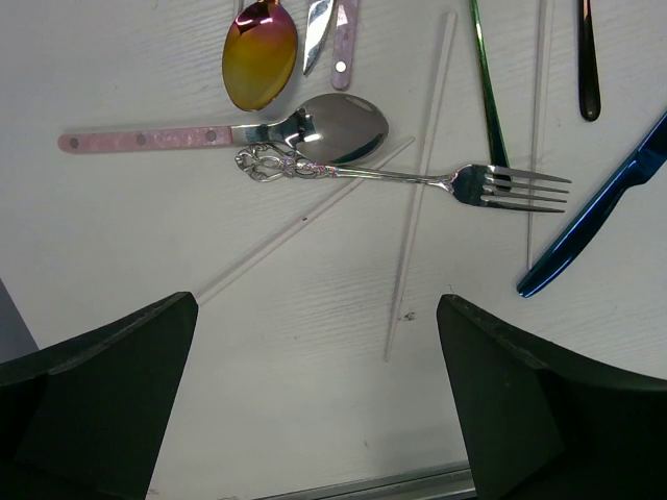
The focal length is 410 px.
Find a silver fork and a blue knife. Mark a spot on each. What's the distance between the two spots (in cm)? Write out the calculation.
Silver fork: pixel (473, 184), depth ≈ 25.8 cm
Blue knife: pixel (647, 158), depth ≈ 25.1 cm
Difference in the image plane ≈ 10.8 cm
Depth difference = 25.8 − 25.1 = 0.7 cm
Distance = √(difference in the image plane² + depth difference²) = √(10.8² + 0.7²) = 10.8 cm
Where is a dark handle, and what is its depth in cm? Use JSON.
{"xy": [589, 82], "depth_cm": 24.0}
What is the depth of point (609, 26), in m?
0.232
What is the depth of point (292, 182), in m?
0.269
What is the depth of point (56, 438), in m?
0.075
